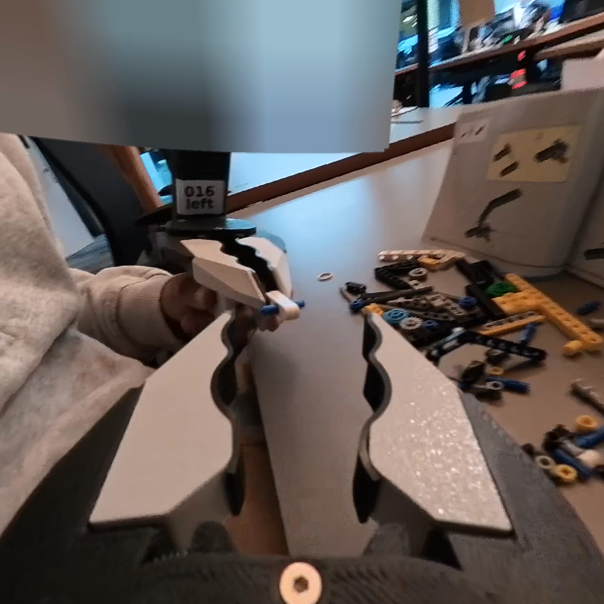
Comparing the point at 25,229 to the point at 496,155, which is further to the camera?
the point at 496,155

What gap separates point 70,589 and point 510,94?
1301 millimetres

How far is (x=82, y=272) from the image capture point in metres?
0.376

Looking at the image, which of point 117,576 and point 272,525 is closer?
point 117,576

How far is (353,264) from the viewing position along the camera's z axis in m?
0.425

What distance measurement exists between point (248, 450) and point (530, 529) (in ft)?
0.664

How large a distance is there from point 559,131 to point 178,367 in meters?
0.316

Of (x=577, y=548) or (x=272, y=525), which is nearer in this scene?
(x=577, y=548)

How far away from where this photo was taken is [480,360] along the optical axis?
0.239 metres

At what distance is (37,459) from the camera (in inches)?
5.90

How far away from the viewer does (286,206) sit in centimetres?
74.0

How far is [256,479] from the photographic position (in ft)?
0.678

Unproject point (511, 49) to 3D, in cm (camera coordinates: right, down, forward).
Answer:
(118.1, -139.1, 216.4)

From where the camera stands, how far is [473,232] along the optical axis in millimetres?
355

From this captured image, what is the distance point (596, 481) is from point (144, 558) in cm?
19.6

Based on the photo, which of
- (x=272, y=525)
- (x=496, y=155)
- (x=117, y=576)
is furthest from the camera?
(x=496, y=155)

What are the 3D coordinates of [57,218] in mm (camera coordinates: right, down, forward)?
(-2766, -897, 4113)

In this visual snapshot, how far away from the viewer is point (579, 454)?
6.28 inches

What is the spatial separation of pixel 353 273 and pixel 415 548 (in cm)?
35.4

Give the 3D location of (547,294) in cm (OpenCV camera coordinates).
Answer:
(19.7, -0.3, 28.3)

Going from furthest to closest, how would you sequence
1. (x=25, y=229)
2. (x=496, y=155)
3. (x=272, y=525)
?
(x=496, y=155)
(x=25, y=229)
(x=272, y=525)

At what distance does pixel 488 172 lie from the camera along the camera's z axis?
33.7cm
